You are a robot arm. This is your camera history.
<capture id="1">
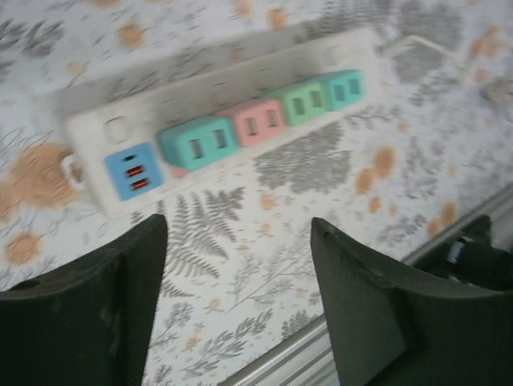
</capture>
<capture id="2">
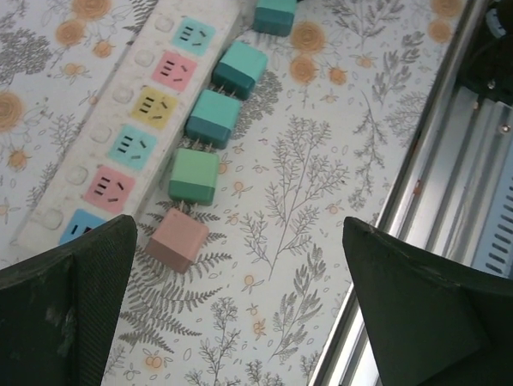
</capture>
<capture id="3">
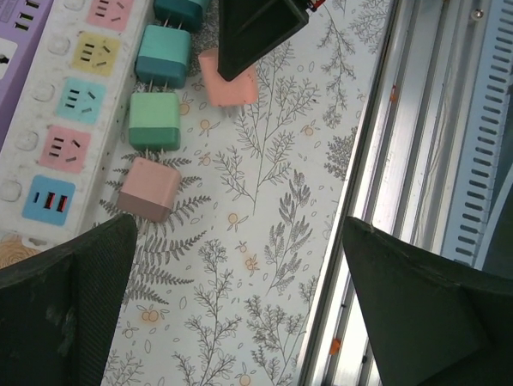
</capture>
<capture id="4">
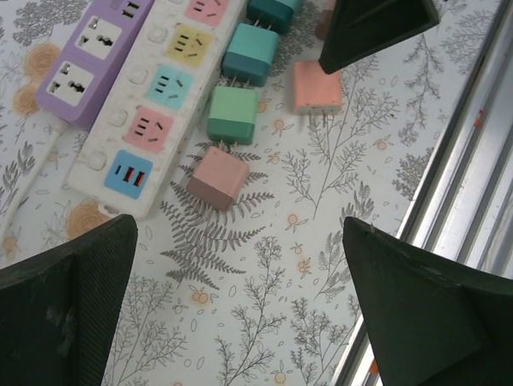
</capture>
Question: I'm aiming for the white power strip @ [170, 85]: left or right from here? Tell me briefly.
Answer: Left, judging by the image.

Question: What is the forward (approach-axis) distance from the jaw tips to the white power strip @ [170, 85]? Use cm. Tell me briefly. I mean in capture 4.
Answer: Roughly 17.1 cm.

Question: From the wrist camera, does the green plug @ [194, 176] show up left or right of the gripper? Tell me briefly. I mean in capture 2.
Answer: Left.

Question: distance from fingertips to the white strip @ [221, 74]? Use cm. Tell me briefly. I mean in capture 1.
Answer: Something like 15.2 cm.

